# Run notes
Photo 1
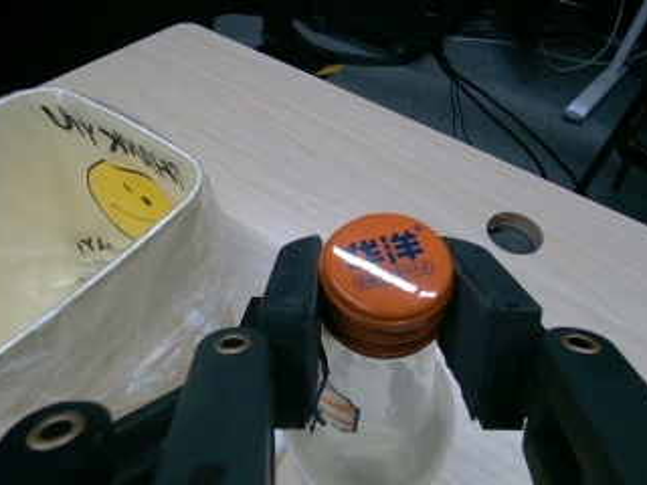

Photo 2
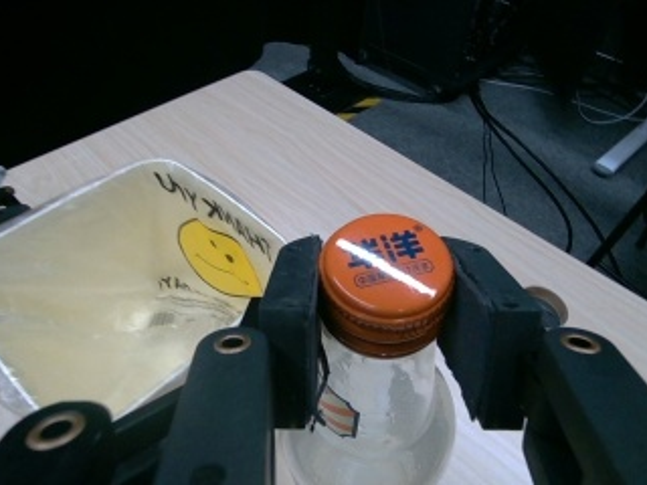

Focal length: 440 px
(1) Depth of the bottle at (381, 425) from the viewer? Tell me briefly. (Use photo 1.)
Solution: It's 10.1cm away.
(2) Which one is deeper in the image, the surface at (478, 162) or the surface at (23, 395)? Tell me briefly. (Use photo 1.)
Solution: the surface at (478, 162)
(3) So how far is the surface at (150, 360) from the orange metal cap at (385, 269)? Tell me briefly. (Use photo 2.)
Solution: Close to 32.5cm.
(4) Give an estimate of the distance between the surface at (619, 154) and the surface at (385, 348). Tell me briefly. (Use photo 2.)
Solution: My estimate is 182.6cm.
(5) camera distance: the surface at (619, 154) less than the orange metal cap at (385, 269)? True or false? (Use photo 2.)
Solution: False.
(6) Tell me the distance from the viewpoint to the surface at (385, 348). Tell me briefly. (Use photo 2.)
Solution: The surface at (385, 348) sits about 8.5cm away.
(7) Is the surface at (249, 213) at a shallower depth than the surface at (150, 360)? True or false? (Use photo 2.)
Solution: True.
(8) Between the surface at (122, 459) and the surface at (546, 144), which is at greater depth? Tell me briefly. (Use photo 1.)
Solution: Probably the surface at (546, 144).
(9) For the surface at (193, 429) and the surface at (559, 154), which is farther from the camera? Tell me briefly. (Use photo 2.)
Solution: The surface at (559, 154) lies farther out.
